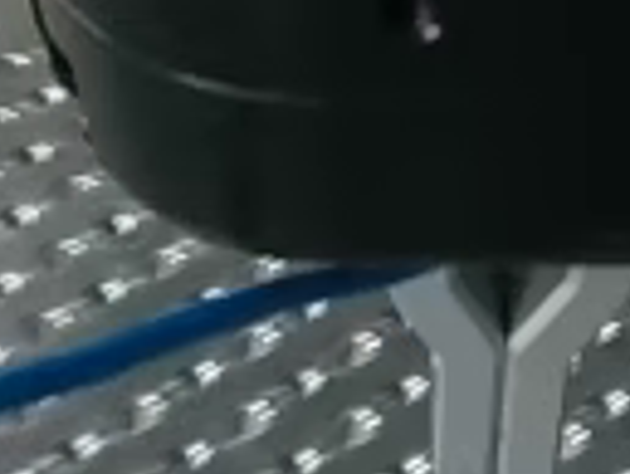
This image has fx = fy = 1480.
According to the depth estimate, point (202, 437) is 27.0 cm from the camera.
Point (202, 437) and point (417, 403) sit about 4.2 cm from each other.
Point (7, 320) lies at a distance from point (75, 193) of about 4.0 cm.
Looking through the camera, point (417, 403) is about 28.1 cm away.
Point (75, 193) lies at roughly 31.8 cm from the camera.
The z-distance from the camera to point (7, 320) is 28.8 cm.
